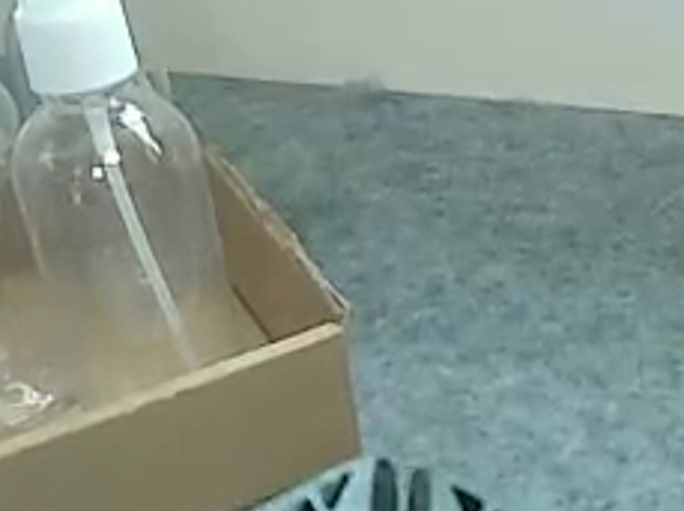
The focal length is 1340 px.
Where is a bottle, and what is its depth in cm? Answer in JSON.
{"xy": [109, 159], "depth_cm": 29.3}
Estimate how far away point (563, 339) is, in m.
0.370
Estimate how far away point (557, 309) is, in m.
0.382
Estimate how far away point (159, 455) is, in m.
0.299
